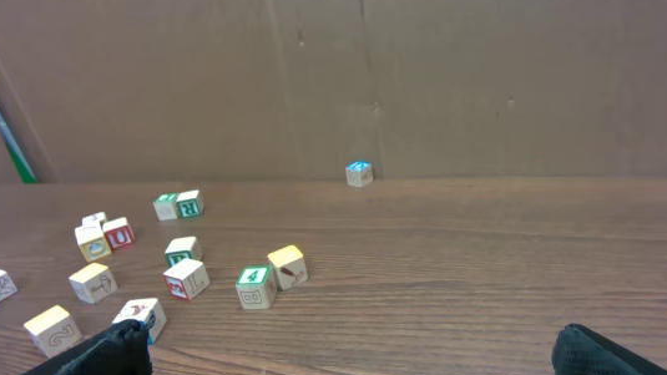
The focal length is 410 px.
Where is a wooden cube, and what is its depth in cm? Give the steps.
Position in the image: (92, 282)
Opposite edges: (84, 268), (102, 298)
Apparent size = √((102 - 84)² + (298 - 268)²) = 35 px
Real size ≈ 3.8 cm
Depth = focal length × real size / apparent size = 410 × 3.8 / 35 = 44.5 cm
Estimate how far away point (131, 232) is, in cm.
55.6
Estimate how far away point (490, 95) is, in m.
0.555
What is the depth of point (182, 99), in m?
0.708
